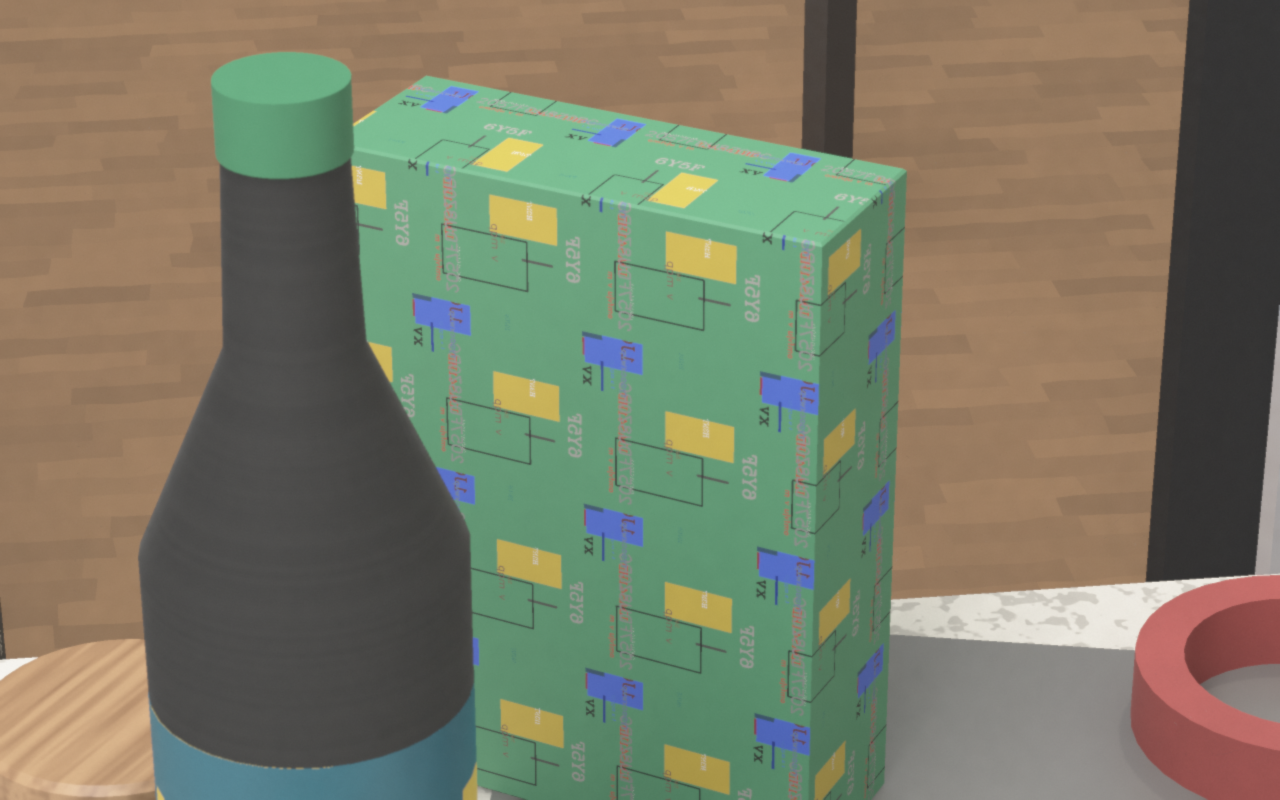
Operator: Work out how far the bottle at pixel (303,502) is from the camera's viewpoint.
Robot: It's roughly 0.765m from the lens.
Operator: Please compute the straight-line distance between the bottle at pixel (303,502) and the box at pixel (649,435).
Robot: Around 0.212m, point to point.
Operator: If you stretched a string from point (1143,725) straight to point (90,134), how long would it be?
Robot: Approximately 2.983m.
Operator: How big is the depth gap between point (1104,576) and point (1143,725)?
Robot: 1.973m more distance.
Operator: point (815,756) vs point (378,444), which is further away
Robot: Farther: point (815,756)
